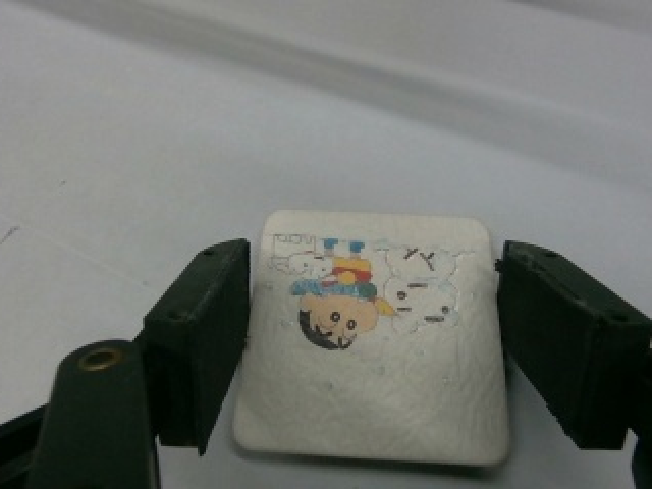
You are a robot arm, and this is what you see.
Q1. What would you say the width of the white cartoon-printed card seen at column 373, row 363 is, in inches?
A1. The estimated width of the white cartoon-printed card seen at column 373, row 363 is 2.0 inches.

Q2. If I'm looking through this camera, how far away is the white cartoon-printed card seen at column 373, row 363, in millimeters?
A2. From the viewpoint of this photo, the white cartoon-printed card seen at column 373, row 363 is 87 millimeters away.

